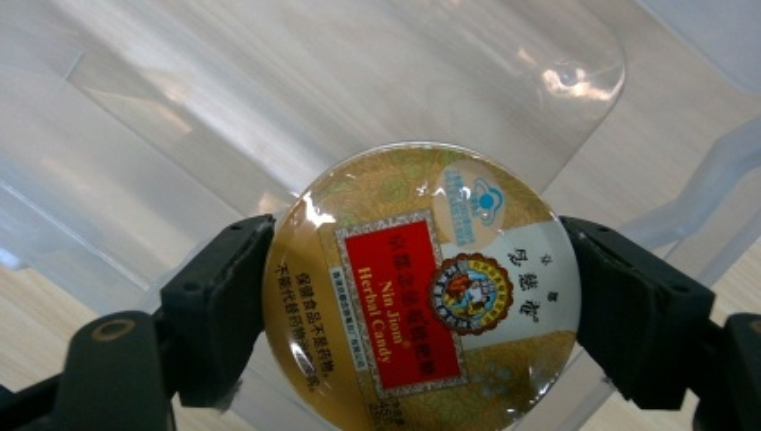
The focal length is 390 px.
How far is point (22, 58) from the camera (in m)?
0.18
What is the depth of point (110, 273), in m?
0.20
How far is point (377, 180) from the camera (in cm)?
7.4
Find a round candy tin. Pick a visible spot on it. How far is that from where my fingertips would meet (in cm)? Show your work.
Where the fingertips would meet: pixel (410, 238), depth ≈ 11.2 cm
Round candy tin: pixel (424, 291), depth ≈ 7.4 cm
Ahead = object depth − fingertip depth = 7.4 − 11.2 = -3.8 cm
Right of the fingertips ≈ 0.0 cm
Down from the fingertips ≈ 0.8 cm
Straight-line distance = √(ahead² + right² + down²) = √((-3.8)² + 0.0² + 0.8²) = 3.9 cm
